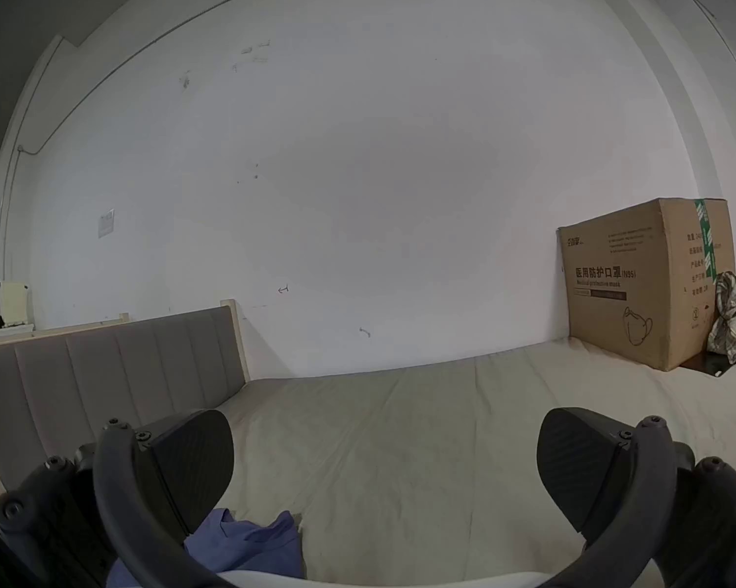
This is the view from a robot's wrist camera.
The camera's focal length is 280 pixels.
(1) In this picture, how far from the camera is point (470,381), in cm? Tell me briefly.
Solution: Maybe 84.5 centimetres.
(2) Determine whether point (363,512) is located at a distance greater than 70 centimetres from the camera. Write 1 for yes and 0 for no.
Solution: 0
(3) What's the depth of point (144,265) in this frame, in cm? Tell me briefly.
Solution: Depth: 127.9 centimetres.
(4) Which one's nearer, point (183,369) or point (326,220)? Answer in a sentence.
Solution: Point (183,369) is closer to the camera.
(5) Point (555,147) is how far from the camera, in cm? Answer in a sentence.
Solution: It's about 99.6 centimetres away.
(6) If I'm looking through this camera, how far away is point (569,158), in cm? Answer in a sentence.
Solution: Its depth is about 99.1 centimetres.
